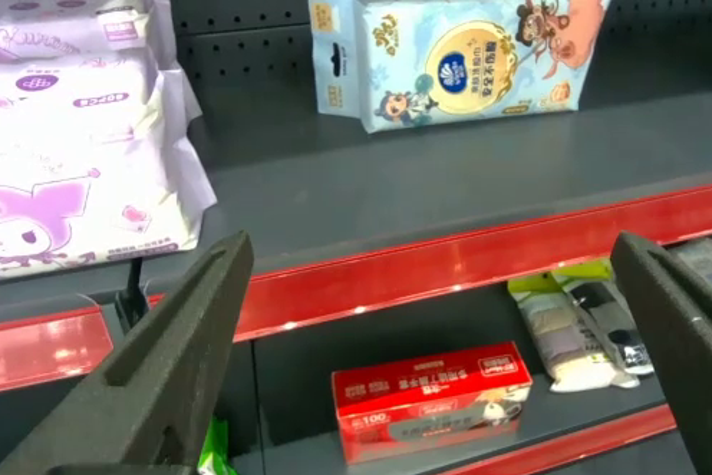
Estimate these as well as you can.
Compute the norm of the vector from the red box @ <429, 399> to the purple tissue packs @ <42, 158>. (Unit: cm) approximately 43.7cm
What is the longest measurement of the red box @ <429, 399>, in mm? approximately 238mm
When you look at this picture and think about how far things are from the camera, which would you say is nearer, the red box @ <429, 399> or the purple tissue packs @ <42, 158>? the purple tissue packs
